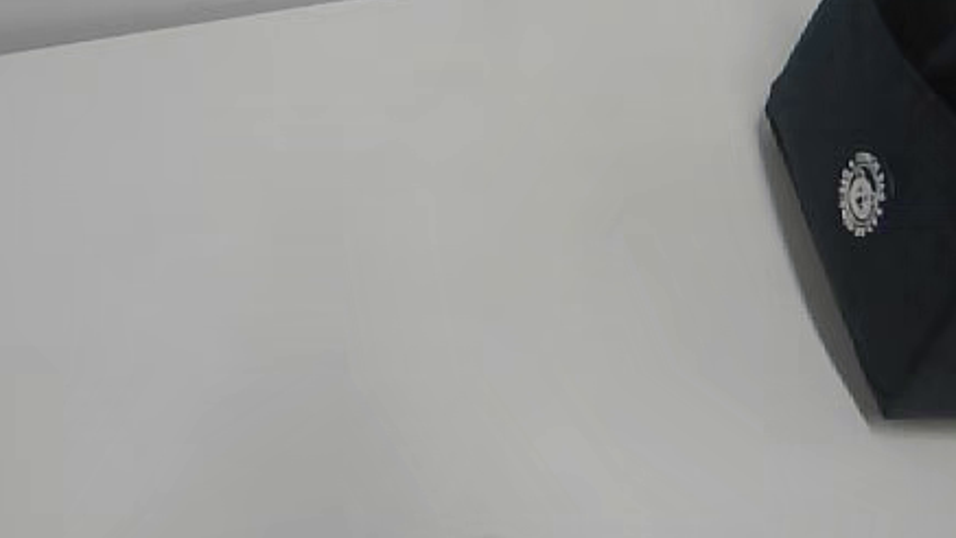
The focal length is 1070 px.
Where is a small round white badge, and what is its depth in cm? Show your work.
Location: (865, 178)
Endpoints: (861, 151), (861, 237)
Size in the image = 237 - 151 = 86 px
True size ≈ 3.5 cm
Depth = focal length · true size / size in the image = 1070 · 3.5 / 86 = 43.5 cm
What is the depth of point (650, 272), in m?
0.50
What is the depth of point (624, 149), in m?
0.56
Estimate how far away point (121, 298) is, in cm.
49.5
